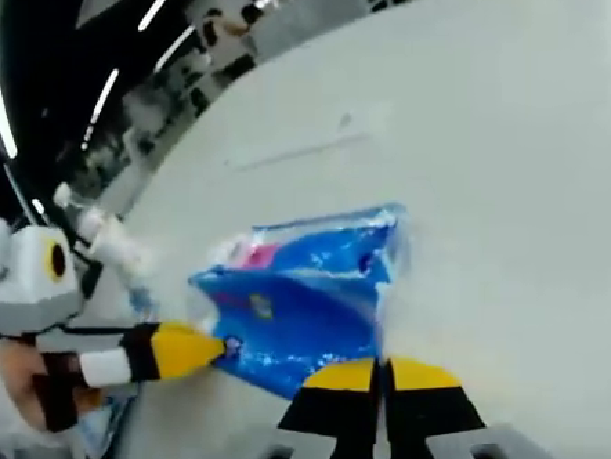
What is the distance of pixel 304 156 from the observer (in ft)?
0.894

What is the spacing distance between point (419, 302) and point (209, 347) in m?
0.128

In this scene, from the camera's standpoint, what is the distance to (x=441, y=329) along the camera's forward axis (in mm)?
112

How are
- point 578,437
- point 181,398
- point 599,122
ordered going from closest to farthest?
1. point 578,437
2. point 599,122
3. point 181,398

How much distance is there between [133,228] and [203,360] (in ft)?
1.686

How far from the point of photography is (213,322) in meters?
0.200

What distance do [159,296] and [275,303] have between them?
208 millimetres

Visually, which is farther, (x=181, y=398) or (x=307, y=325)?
(x=181, y=398)

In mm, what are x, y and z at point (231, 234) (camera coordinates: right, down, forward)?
(-69, 4, 266)

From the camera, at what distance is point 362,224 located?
14.9cm

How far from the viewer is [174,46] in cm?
365.4

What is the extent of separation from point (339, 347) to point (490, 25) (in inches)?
16.05

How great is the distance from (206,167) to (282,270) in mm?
359

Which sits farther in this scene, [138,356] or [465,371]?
[138,356]

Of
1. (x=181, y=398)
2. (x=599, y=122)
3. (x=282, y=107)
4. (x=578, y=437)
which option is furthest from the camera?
(x=282, y=107)

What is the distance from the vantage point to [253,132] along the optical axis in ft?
1.363

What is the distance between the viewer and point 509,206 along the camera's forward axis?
12.3 centimetres

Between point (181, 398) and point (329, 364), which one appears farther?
point (181, 398)

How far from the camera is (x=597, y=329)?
0.066 m

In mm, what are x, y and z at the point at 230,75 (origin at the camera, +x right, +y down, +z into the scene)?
(-966, -1747, 3018)

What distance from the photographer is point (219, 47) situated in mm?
2723

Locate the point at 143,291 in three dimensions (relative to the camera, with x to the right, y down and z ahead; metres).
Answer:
(-0.170, 0.061, 0.264)

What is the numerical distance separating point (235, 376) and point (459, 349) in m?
0.133
